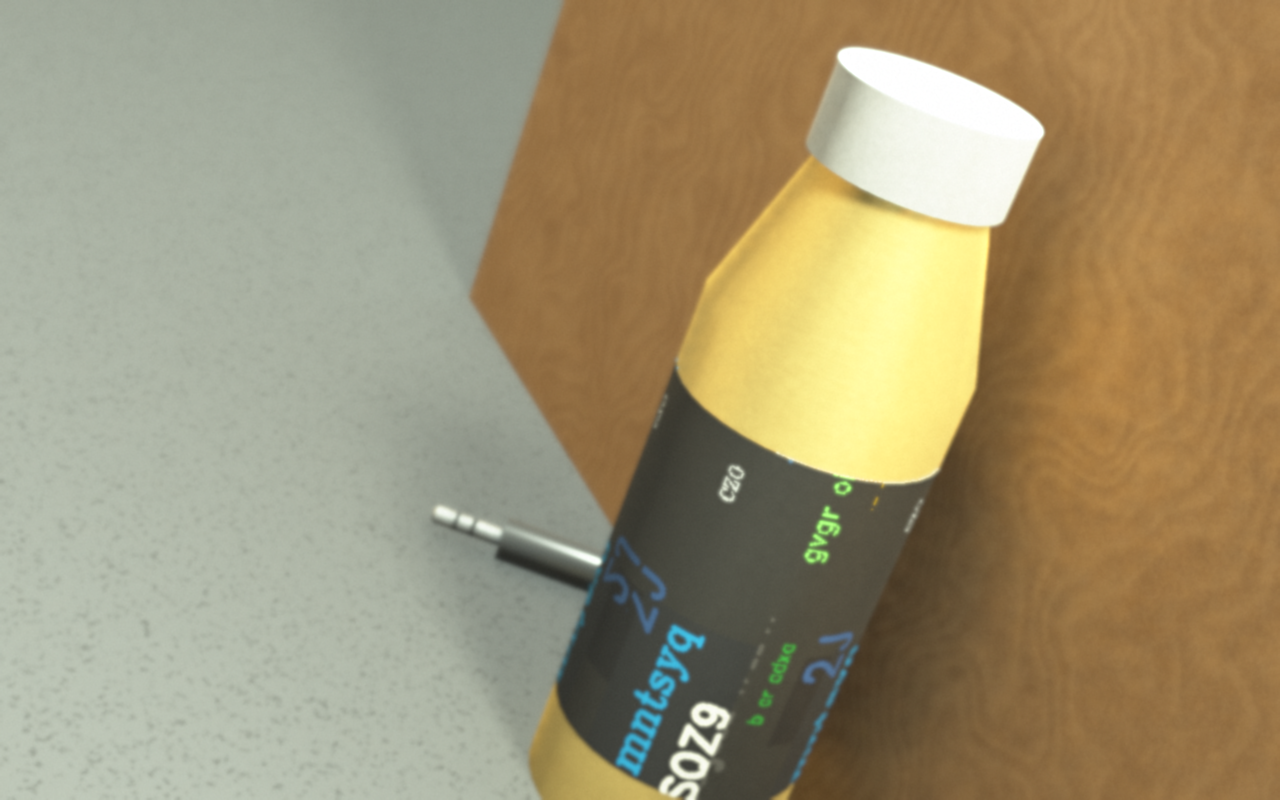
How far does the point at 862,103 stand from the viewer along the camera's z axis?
0.787ft

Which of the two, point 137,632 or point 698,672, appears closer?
point 698,672

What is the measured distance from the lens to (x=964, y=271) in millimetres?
248

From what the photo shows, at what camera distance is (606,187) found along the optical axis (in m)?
0.395

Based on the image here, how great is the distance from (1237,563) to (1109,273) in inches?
1.86

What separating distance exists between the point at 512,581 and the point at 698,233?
0.255 feet

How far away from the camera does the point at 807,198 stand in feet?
0.817

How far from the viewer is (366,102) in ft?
1.871

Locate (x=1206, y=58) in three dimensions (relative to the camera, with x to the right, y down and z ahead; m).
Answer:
(0.076, -0.046, 0.240)

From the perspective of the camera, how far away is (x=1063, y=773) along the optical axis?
249 mm

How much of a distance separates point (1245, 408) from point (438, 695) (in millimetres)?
142

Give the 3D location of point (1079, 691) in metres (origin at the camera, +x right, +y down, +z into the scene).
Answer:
(0.061, 0.040, 0.248)

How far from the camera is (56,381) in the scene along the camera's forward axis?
35.3 centimetres

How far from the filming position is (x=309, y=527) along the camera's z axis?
13.22 inches

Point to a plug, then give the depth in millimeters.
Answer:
(529, 548), 343 millimeters

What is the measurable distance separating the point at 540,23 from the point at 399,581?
44.7 centimetres

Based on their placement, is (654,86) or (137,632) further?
(654,86)
